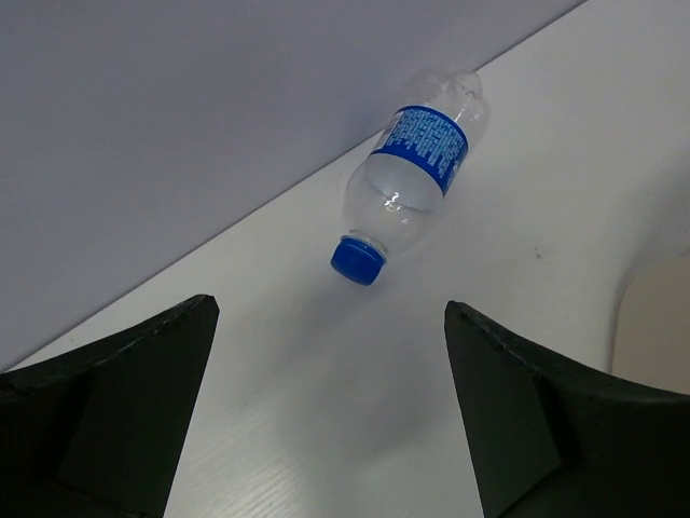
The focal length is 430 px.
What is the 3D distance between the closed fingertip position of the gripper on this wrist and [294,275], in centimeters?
14.4

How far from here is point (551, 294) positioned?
0.969 feet

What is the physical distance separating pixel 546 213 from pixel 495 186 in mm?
42

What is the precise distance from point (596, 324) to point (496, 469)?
236 millimetres

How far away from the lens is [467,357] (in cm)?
12.2

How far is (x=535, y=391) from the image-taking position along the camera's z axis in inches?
3.10

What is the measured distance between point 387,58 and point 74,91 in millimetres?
171

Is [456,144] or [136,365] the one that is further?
[456,144]

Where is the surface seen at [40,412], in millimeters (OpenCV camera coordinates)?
(-49, 24, 67)

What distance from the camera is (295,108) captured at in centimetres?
23.3

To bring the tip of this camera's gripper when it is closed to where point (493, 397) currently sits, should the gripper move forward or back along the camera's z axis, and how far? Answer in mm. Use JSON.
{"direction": "back", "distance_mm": 48}

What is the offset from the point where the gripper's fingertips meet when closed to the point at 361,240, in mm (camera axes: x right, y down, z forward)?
(16, -30, 106)

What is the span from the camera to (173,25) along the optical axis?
0.146 meters

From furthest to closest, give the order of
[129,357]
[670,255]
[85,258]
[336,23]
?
1. [670,255]
2. [85,258]
3. [336,23]
4. [129,357]

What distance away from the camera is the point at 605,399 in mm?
62

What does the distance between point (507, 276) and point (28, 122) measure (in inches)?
10.89

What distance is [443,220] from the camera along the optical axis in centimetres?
30.8

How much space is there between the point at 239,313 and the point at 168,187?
0.325 feet

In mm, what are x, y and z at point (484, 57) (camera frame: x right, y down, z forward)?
(112, -165, 338)

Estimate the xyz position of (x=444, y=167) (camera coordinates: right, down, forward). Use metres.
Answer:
(0.062, -0.059, 0.263)

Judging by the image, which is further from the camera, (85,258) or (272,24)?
(85,258)

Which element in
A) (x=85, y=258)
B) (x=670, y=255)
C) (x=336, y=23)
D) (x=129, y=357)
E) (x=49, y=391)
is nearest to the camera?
(x=49, y=391)

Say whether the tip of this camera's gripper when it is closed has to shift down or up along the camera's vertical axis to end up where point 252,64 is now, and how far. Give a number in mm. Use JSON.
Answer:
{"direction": "up", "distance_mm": 104}

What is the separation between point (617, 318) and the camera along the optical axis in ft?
0.959

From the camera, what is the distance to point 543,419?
0.075m

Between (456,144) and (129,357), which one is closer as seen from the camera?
(129,357)

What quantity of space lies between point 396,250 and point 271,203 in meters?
0.096
